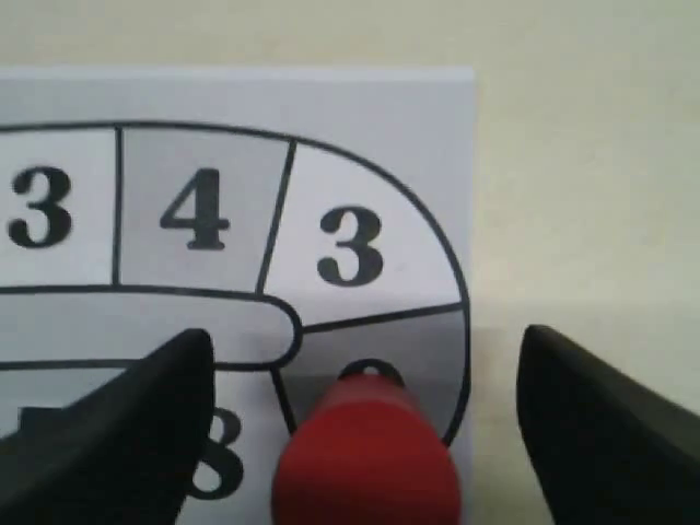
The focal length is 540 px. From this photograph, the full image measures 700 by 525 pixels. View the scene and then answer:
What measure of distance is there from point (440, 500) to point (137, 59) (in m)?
0.144

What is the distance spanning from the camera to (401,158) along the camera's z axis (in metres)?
0.156

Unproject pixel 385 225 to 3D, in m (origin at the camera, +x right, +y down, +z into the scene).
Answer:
(0.011, -0.004, 0.154)

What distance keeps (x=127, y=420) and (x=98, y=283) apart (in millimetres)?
85

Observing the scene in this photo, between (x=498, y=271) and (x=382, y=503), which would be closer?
(x=382, y=503)

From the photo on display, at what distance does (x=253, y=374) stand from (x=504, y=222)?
8.3cm

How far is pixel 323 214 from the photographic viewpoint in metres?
0.155

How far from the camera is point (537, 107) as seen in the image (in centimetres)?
15.8

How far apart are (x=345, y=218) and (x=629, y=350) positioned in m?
0.087

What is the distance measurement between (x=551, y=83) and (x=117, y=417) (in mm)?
141

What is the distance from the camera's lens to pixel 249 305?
0.152m

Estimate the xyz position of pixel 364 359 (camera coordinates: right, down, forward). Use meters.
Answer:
(0.004, 0.033, 0.150)

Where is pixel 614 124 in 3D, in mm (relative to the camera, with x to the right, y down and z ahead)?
(76, -34, 157)

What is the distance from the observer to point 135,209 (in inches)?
6.15

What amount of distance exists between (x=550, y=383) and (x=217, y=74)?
123 mm

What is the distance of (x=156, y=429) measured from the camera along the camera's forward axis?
0.297ft

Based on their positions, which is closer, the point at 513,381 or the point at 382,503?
the point at 382,503

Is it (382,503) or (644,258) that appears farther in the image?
(644,258)

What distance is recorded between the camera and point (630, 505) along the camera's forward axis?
7.6 centimetres

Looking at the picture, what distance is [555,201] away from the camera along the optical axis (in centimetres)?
15.4

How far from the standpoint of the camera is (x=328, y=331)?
0.495 ft
